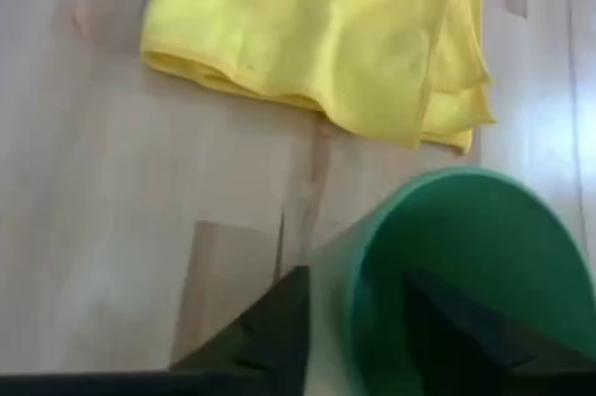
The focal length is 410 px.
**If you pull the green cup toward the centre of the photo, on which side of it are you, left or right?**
left

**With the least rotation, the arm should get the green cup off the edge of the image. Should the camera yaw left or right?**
left

